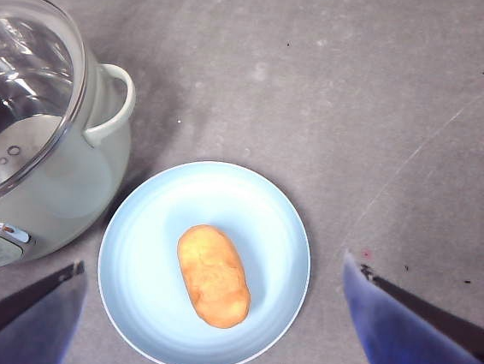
Input: At the same distance, could all of the wide light-blue plate at <143, 292> be captured in a frame sized to just contain the orange-brown oblong potato at <212, 276>?
[A] no
[B] yes
Output: A
Input: For a narrow frame that holds only half the photo, right or left, which half should go in so the part of the wide light-blue plate at <143, 292> is included?
[A] right
[B] left
Output: B
Input: Which would take more wrapping paper to cover completely, the orange-brown oblong potato at <212, 276> or the wide light-blue plate at <143, 292>?
[A] the wide light-blue plate
[B] the orange-brown oblong potato
Output: A
